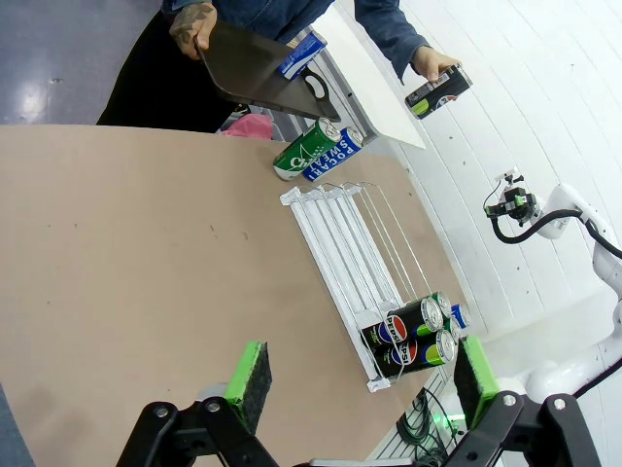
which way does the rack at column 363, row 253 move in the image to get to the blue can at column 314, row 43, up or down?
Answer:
up
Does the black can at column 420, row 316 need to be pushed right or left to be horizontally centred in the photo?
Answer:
left
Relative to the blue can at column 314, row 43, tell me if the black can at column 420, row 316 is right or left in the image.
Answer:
right
